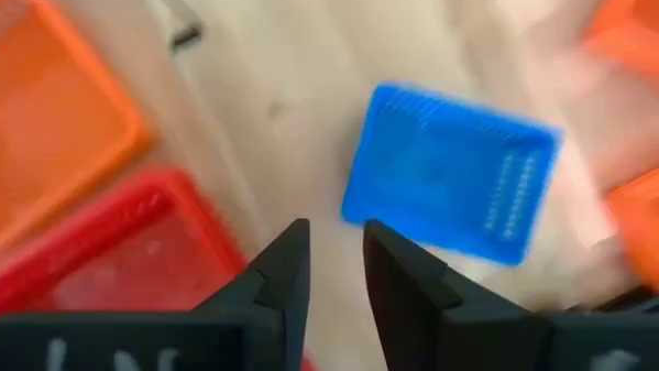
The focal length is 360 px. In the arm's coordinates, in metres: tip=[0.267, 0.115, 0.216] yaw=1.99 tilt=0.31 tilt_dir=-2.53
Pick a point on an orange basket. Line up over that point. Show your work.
Orange basket: at (623, 31)
Where the gripper would land: (332, 178)
Offset right in the image ≈ 0.252 m
Offset up in the image ≈ 0.132 m
Image right, in the arm's axes = (cos(yaw), sin(yaw)) = (cos(1.99), sin(1.99)) = (-0.407, 0.913)
Image up, in the arm's axes = (-sin(yaw), cos(yaw)) = (-0.913, -0.407)
Move = offset right × image right + offset up × image up = 0.252 × (-0.407, 0.913) + 0.132 × (-0.913, -0.407) = (-0.223, 0.176) m
New position = tip + move = (0.267, 0.115) + (-0.223, 0.176) = (0.044, 0.291) m
Length of the move = √((-0.223)² + 0.176²) = 0.284 m
Lined up already (within 0.02 m)? 0.284 ≥ 0.02, so no
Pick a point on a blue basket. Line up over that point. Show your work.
Blue basket: at (454, 161)
Where the gripper would land: (332, 178)
Offset right in the image ≈ 0.112 m
Offset up in the image ≈ 0.017 m
Image right, in the arm's axes = (cos(yaw), sin(yaw)) = (cos(1.99), sin(1.99)) = (-0.407, 0.913)
Image up, in the arm's axes = (-sin(yaw), cos(yaw)) = (-0.913, -0.407)
Move = offset right × image right + offset up × image up = 0.112 × (-0.407, 0.913) + 0.017 × (-0.913, -0.407) = (-0.061, 0.095) m
New position = tip + move = (0.267, 0.115) + (-0.061, 0.095) = (0.206, 0.210) m
Length of the move = √((-0.061)² + 0.095²) = 0.113 m
Lined up already (within 0.02 m)? 0.113 ≥ 0.02, so no
